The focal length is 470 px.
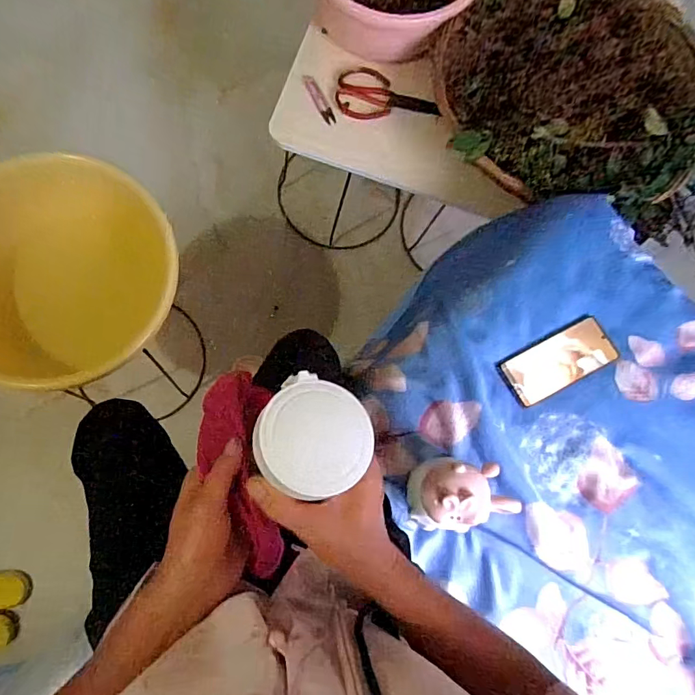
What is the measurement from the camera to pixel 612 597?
64.4cm

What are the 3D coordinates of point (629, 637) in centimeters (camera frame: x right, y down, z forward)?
(36.7, 38.8, 63.3)

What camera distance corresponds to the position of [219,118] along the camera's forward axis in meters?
1.35

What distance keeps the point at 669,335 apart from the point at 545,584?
0.40m

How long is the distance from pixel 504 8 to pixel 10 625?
1636 millimetres

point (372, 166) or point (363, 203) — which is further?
point (363, 203)

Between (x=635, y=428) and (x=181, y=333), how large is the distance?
1019 millimetres

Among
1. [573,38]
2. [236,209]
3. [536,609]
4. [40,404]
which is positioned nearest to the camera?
[536,609]

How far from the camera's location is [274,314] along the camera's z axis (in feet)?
4.26

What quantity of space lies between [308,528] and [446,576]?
0.40m

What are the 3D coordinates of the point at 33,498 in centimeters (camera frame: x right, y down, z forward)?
(-82.8, 39.7, 108.6)

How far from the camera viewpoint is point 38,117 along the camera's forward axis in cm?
143.5

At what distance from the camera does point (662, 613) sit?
0.64 meters

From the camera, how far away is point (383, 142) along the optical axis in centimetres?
92.0

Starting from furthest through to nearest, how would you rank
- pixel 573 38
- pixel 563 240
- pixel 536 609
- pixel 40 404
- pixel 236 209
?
pixel 236 209, pixel 40 404, pixel 573 38, pixel 563 240, pixel 536 609

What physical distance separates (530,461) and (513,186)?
46.2cm

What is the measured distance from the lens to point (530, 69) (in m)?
0.87

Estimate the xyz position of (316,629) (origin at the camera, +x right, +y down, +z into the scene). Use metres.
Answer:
(-0.023, 0.208, 0.320)

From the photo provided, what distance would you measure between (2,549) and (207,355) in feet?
2.39

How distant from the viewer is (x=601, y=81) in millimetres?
891

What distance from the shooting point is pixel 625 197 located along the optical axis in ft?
2.77

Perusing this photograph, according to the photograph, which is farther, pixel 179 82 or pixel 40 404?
pixel 179 82

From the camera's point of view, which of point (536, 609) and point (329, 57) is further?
point (329, 57)
